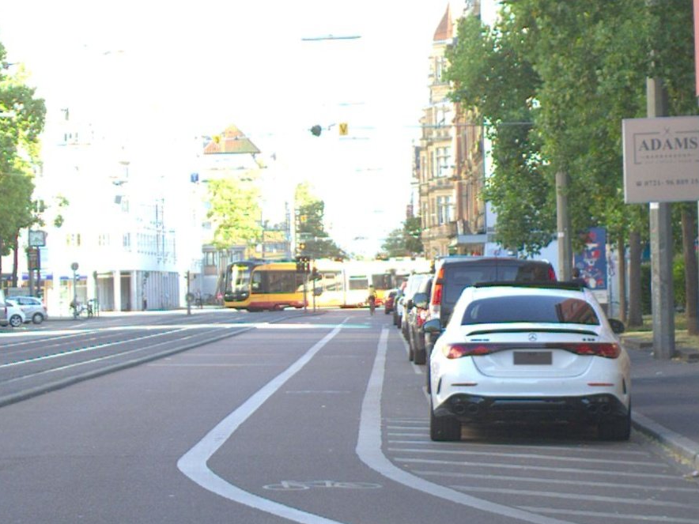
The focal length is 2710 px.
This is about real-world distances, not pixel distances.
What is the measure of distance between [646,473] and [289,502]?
3978mm

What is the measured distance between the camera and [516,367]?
81.1 feet

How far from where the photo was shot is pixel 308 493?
66.5ft

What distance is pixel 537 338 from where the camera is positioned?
24.8m

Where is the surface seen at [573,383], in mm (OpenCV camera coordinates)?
(2049, 1107, 24807)

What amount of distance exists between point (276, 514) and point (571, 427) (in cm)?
766

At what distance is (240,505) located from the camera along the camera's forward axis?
19025 millimetres

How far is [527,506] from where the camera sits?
62.8 feet

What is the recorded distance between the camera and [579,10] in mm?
49584

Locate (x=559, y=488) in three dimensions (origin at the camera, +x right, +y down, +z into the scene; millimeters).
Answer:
(1594, 1710, 20584)

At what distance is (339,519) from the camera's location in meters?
18.1

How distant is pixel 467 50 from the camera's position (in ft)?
240

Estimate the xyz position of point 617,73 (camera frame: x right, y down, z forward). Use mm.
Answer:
(5002, -3506, 50766)

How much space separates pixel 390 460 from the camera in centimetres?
2376
